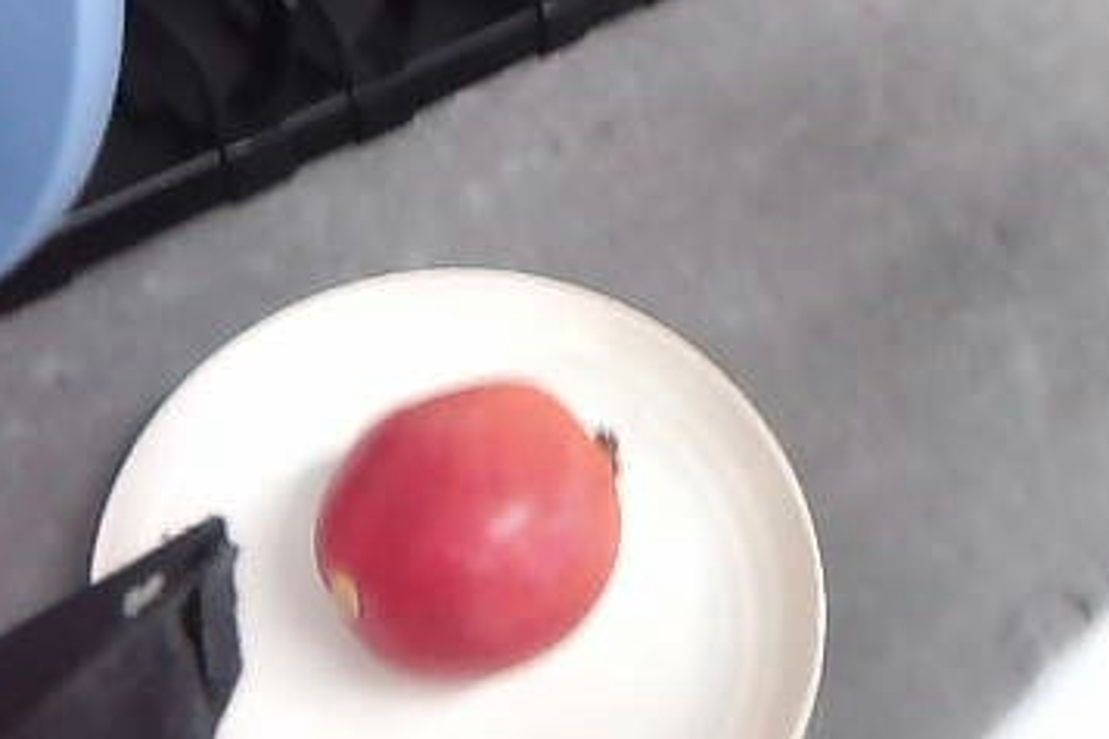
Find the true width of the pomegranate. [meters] A gripper closing on the pomegranate needs an opening of about 0.083 m.
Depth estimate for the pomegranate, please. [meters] The distance from the camera to the pomegranate is 0.376 m.
